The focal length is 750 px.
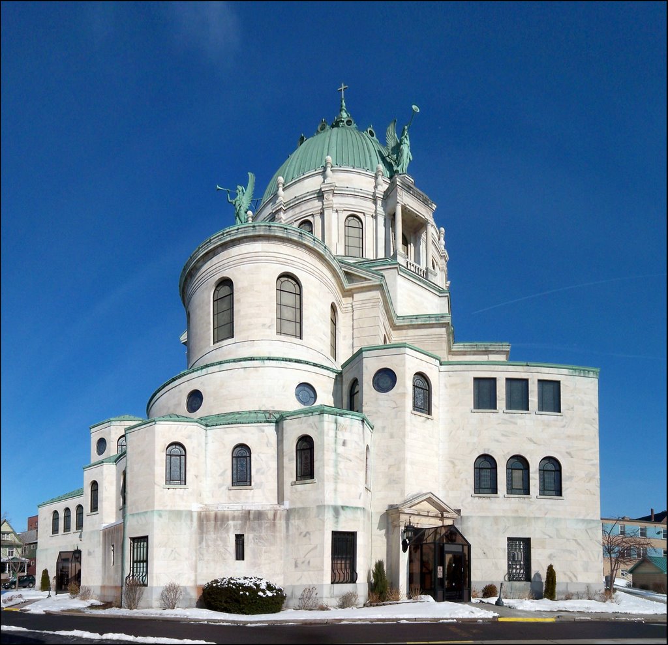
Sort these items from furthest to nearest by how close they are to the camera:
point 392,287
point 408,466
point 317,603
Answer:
point 392,287
point 408,466
point 317,603

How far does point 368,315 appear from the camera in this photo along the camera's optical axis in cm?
4528

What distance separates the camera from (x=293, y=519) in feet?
106

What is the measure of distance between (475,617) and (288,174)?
150 ft

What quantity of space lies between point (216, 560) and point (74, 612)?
19.6 ft

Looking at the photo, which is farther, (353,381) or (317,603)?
(353,381)

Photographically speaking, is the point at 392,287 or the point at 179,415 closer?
the point at 179,415

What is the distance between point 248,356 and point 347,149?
30644 mm

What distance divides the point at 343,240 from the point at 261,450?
91.4ft

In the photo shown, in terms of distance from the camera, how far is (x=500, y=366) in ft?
129

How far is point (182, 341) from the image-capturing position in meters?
62.5

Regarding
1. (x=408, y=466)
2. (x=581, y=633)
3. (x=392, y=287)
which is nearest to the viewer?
(x=581, y=633)

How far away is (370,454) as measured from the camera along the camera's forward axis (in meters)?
35.9

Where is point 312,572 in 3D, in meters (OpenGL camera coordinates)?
(-0.88, -10.33, -31.11)

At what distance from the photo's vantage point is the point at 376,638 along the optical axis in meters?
21.1

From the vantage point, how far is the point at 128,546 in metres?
33.4

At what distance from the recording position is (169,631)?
2289cm

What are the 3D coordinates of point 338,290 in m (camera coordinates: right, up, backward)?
(0.26, 1.95, -45.88)

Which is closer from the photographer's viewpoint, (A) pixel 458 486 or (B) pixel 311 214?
(A) pixel 458 486

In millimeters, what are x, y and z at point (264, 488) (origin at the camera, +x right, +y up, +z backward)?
(-3105, -7434, -33625)

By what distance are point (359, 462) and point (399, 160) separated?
118 feet

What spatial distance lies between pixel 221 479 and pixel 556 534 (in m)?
17.0

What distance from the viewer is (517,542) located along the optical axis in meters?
37.6
